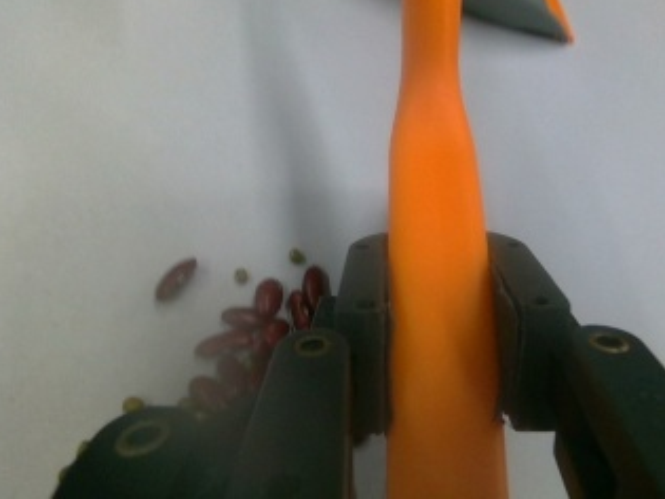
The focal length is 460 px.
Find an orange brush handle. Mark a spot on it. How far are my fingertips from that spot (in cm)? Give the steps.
Where the fingertips would meet: pixel (430, 271), depth ≈ 11.2 cm
Orange brush handle: pixel (446, 434), depth ≈ 7.5 cm
Ahead = object depth - fingertip depth = 7.5 - 11.2 = -3.7 cm
Right of the fingertips ≈ 0.0 cm
Down from the fingertips ≈ 2.5 cm
Straight-line distance = √(ahead² + right² + down²) = √((-3.7)² + 0.0² + 2.5²) = 4.5 cm
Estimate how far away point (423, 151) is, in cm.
9.4
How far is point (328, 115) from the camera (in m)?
0.196
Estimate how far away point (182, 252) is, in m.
0.153
